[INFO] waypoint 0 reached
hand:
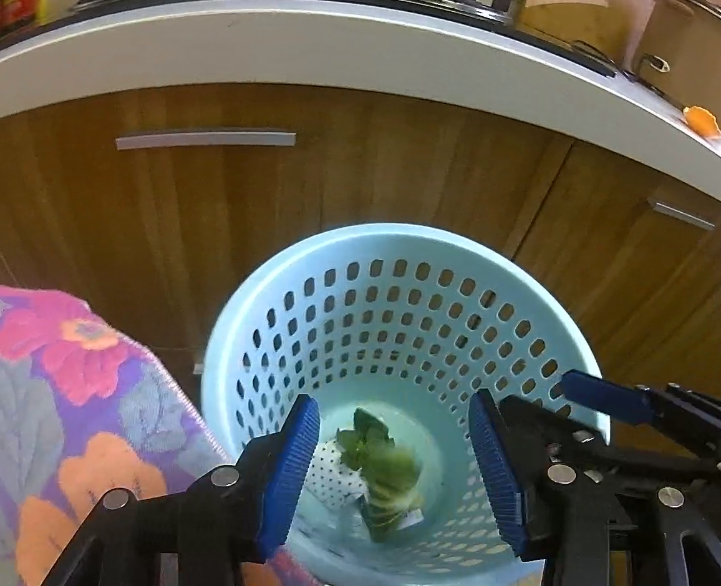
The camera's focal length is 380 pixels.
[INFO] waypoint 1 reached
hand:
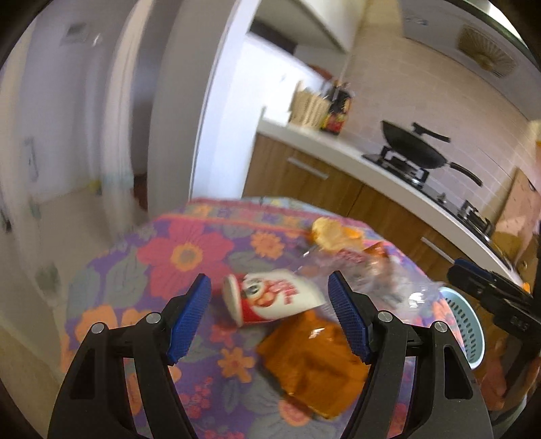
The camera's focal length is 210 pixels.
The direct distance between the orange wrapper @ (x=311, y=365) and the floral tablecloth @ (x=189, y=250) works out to 19.9 centimetres.
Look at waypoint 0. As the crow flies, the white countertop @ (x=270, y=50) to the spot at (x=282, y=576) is 27.2 centimetres.
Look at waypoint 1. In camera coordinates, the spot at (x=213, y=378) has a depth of 14.1 centimetres.
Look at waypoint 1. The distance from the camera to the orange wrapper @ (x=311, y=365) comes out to 13.9 centimetres.
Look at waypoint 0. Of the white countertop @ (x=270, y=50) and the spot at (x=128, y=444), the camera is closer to the spot at (x=128, y=444).
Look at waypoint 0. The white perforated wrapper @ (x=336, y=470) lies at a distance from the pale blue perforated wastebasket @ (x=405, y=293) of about 19.8 centimetres.
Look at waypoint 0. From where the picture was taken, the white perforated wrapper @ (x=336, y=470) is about 37.1 centimetres away.
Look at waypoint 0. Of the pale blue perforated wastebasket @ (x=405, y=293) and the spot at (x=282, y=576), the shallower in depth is the spot at (x=282, y=576).
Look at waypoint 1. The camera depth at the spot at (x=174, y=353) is 6.0 centimetres.
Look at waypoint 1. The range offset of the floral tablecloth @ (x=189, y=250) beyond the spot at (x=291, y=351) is 10.4 centimetres.
